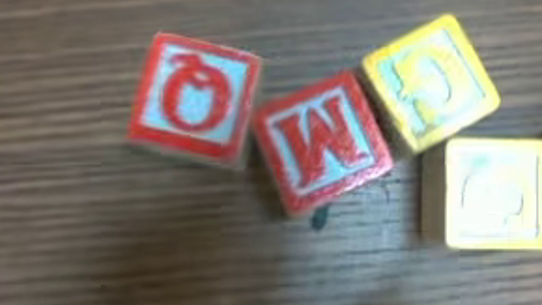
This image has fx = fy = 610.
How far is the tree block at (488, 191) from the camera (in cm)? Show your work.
Actual span ~ 2.9 cm
Opposite edges: (488, 139), (488, 247)
Span in pixels = 247 - 139 = 108 px
Distance from the camera = focal length * actual span / span in pixels = 610 * 2.9 / 108 = 16.4 cm
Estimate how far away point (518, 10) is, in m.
0.205
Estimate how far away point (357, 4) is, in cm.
20.1
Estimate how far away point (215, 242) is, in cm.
18.8
